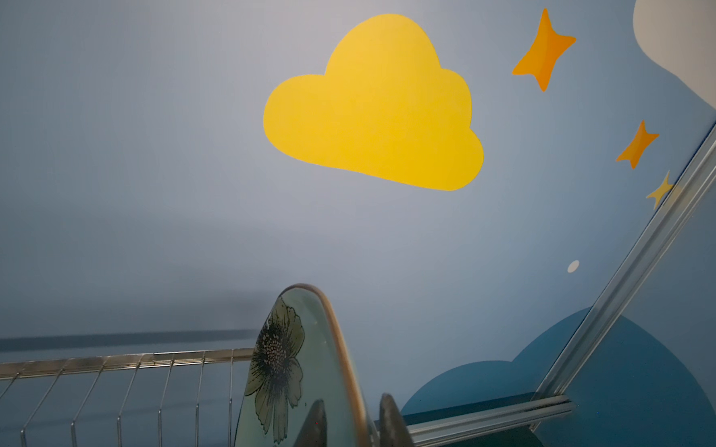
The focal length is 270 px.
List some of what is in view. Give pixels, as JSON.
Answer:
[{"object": "pale green plate", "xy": [288, 363]}]

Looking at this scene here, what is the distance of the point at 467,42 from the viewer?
0.28 meters

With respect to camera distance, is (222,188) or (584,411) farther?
(584,411)

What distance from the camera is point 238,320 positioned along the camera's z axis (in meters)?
0.31

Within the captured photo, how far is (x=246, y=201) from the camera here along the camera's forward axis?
265mm

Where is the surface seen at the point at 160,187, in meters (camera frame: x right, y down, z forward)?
(-0.174, -0.029, 0.236)

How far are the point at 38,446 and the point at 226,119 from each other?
415mm

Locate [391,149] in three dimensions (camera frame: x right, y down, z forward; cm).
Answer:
(3.5, -7.1, 29.7)

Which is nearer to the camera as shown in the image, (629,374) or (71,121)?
(71,121)

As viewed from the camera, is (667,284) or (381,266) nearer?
(381,266)

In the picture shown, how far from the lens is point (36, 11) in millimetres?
182

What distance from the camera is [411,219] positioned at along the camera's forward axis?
34.0 cm

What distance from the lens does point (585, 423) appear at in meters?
0.59

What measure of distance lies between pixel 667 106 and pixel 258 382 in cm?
61.8

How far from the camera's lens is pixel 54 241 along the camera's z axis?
0.730 ft

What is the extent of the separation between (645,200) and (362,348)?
547mm

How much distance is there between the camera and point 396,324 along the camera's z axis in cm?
40.2

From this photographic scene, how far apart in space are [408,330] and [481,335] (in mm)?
169
